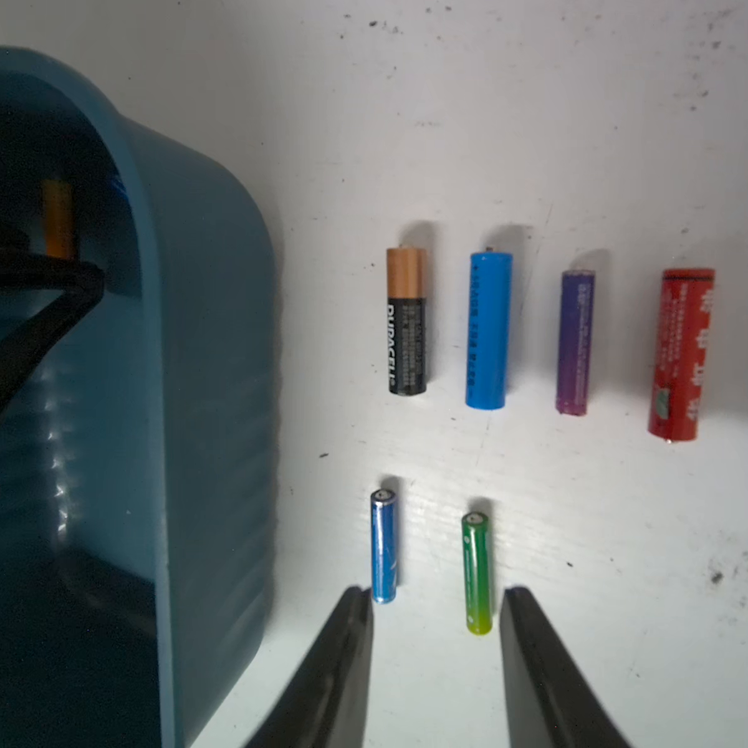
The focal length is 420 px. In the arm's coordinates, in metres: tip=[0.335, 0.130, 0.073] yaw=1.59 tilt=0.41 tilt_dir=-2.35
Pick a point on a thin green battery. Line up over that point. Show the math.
Thin green battery: pixel (477, 571)
Going straight down, the gripper lands at: (479, 485)
Error right in the image ≈ 0.002 m
Error up in the image ≈ -0.028 m
Image right, in the arm's axes = (cos(yaw), sin(yaw)) = (cos(1.59), sin(1.59)) = (-0.019, 1.000)
Image up, in the arm's axes = (-sin(yaw), cos(yaw)) = (-1.000, -0.019)
Move = error right × image right + error up × image up = 0.002 × (-0.019, 1.000) + (-0.028) × (-1.000, -0.019) = (0.028, 0.003) m
Target = tip + move = (0.335, 0.130) + (0.028, 0.003) = (0.363, 0.133) m
Length of the move = √(0.028² + 0.003²) = 0.028 m
Lined up before moving (within 0.02 m)? 0.028 ≥ 0.02, so no
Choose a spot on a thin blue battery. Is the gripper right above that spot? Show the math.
Thin blue battery: pixel (383, 546)
Going straight down, the gripper lands at: (479, 485)
Error right in the image ≈ -0.035 m
Error up in the image ≈ -0.025 m
Image right, in the arm's axes = (cos(yaw), sin(yaw)) = (cos(1.59), sin(1.59)) = (-0.019, 1.000)
Image up, in the arm's axes = (-sin(yaw), cos(yaw)) = (-1.000, -0.019)
Move = error right × image right + error up × image up = -0.035 × (-0.019, 1.000) + (-0.025) × (-1.000, -0.019) = (0.026, -0.035) m
Target = tip + move = (0.335, 0.130) + (0.026, -0.035) = (0.361, 0.095) m
Length of the move = √(0.026² + (-0.035)²) = 0.044 m
Lined up (within 0.02 m)? 0.044 ≥ 0.02, so no
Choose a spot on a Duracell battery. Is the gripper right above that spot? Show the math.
Duracell battery: pixel (405, 321)
Going straight down, the gripper lands at: (479, 485)
Error right in the image ≈ -0.024 m
Error up in the image ≈ 0.058 m
Image right, in the arm's axes = (cos(yaw), sin(yaw)) = (cos(1.59), sin(1.59)) = (-0.019, 1.000)
Image up, in the arm's axes = (-sin(yaw), cos(yaw)) = (-1.000, -0.019)
Move = error right × image right + error up × image up = -0.024 × (-0.019, 1.000) + 0.058 × (-1.000, -0.019) = (-0.058, -0.025) m
Target = tip + move = (0.335, 0.130) + (-0.058, -0.025) = (0.277, 0.105) m
Length of the move = √((-0.058)² + (-0.025)²) = 0.063 m
Lined up (within 0.02 m)? 0.063 ≥ 0.02, so no
